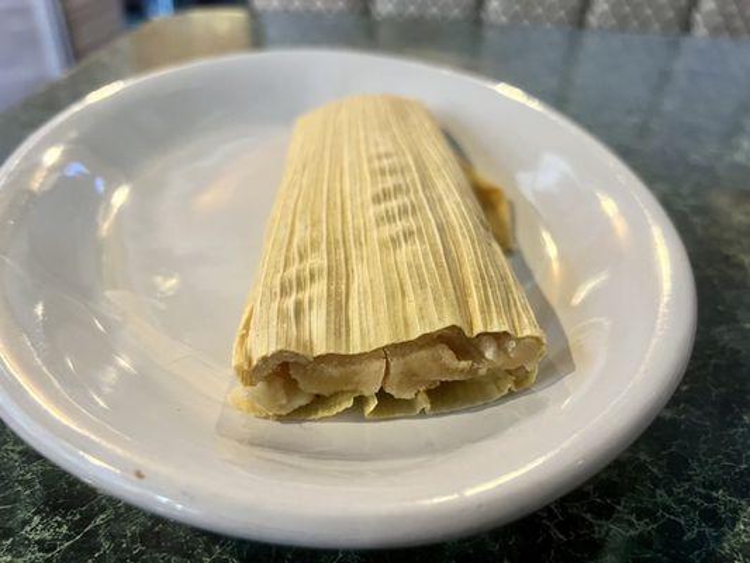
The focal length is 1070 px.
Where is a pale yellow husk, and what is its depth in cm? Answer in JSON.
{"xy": [382, 276], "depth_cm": 30.4}
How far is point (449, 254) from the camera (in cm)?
31.0
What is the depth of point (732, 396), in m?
0.318
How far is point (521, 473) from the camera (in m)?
0.244
